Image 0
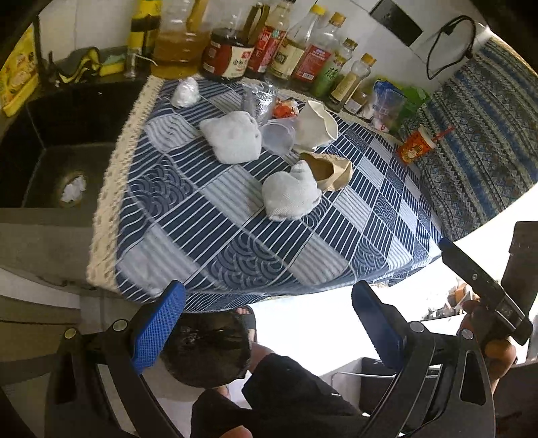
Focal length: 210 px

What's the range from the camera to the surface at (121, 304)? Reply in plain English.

Along the camera's viewing axis, the surface at (121, 304) is 777 mm out.

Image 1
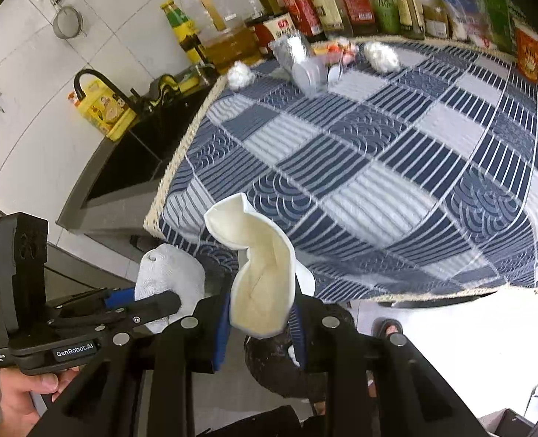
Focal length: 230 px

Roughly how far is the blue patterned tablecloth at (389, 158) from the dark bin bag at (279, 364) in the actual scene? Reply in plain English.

The segment joining the blue patterned tablecloth at (389, 158) and the dark bin bag at (279, 364) has a length of 529 mm.

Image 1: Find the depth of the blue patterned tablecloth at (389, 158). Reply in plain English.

The camera sees the blue patterned tablecloth at (389, 158) at a depth of 192 mm.

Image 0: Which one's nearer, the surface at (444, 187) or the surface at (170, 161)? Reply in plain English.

Measured from the camera, the closer of the surface at (444, 187) and the surface at (170, 161) is the surface at (170, 161).

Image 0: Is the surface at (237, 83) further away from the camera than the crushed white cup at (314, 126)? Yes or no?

yes

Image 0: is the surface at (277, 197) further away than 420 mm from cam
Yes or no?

no

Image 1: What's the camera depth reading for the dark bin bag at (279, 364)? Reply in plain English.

Looking through the camera, the dark bin bag at (279, 364) is about 490 mm away.

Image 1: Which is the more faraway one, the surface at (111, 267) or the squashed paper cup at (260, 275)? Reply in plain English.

Comparing the surface at (111, 267) with the squashed paper cup at (260, 275), the object at greater depth is the surface at (111, 267).

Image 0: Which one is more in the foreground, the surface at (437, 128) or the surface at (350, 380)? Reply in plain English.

Comparing how far the surface at (437, 128) and the surface at (350, 380) are from the camera, the nearer is the surface at (437, 128).

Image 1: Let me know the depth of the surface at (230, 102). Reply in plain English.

The surface at (230, 102) is at a depth of 366 mm.

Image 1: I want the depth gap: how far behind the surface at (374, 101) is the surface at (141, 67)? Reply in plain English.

Seen from the camera, the surface at (141, 67) lies further off than the surface at (374, 101) by about 301 mm.

